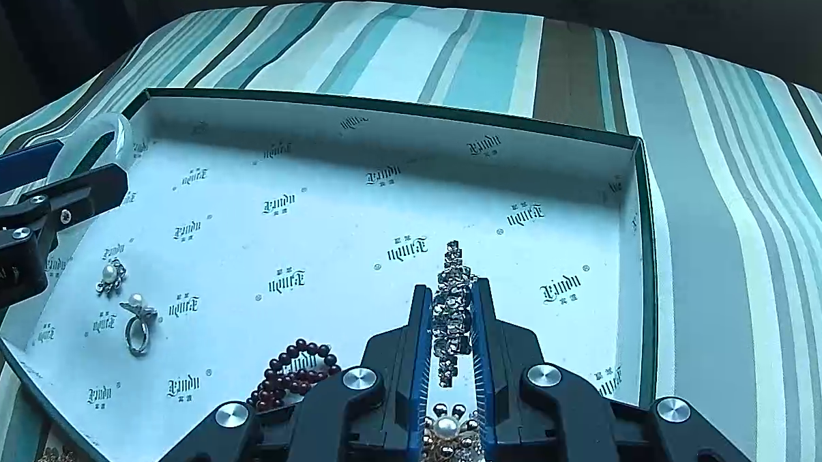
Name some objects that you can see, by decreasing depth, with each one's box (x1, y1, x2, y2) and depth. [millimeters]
1. silver pearl ring: [119, 293, 158, 357], 159 mm
2. dark red bead bracelet: [247, 338, 342, 413], 150 mm

